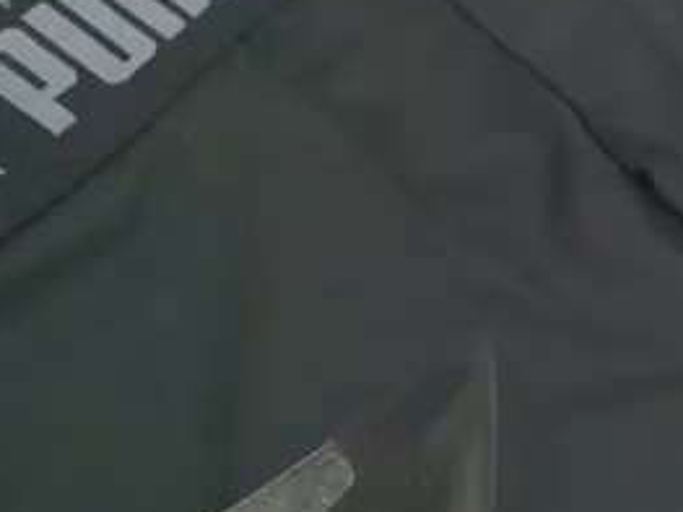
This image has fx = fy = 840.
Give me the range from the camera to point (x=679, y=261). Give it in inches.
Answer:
Estimated at 9.9 inches.
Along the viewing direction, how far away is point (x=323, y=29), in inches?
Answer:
I'd say 9.3 inches.
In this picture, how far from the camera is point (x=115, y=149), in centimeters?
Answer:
The depth is 21.0 centimeters.
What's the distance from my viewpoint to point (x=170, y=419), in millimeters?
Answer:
Its depth is about 199 millimeters.
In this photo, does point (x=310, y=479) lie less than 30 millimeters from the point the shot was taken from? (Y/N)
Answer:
N
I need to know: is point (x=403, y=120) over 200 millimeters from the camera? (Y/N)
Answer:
Y
